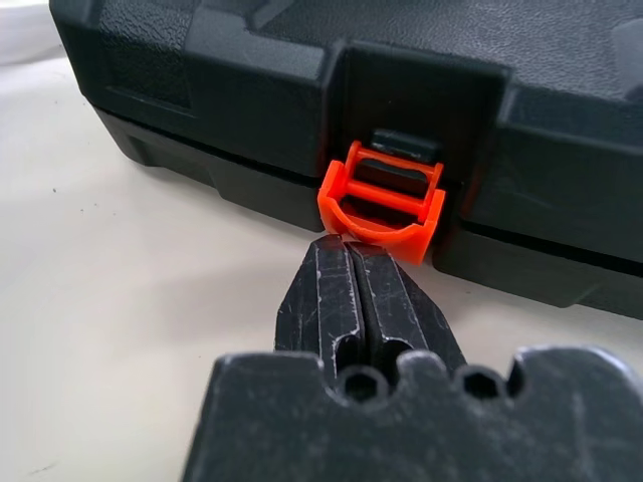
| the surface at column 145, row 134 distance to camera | 12.2 cm |
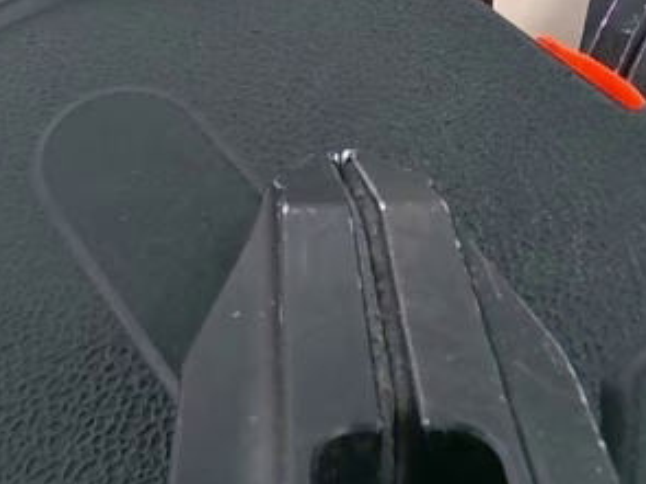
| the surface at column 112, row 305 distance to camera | 9.6 cm |
